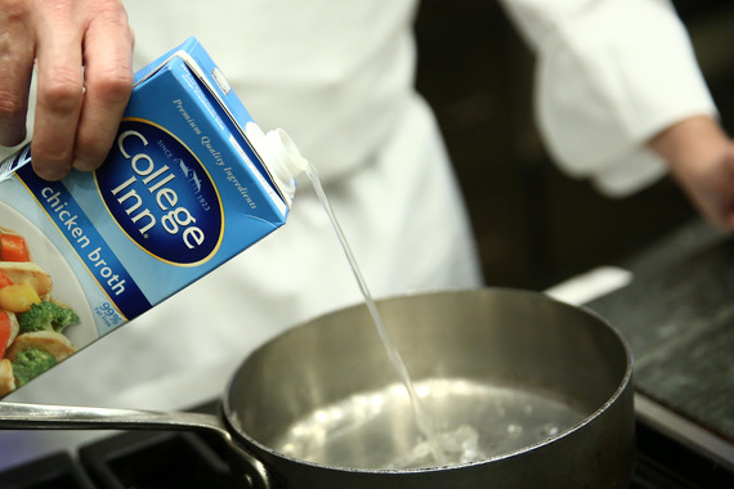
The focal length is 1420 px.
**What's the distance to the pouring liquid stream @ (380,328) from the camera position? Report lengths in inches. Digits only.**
30

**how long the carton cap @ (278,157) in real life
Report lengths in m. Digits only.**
0.04

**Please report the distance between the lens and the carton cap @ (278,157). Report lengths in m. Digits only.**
0.69

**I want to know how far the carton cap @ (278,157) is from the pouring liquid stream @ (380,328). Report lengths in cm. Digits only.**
13

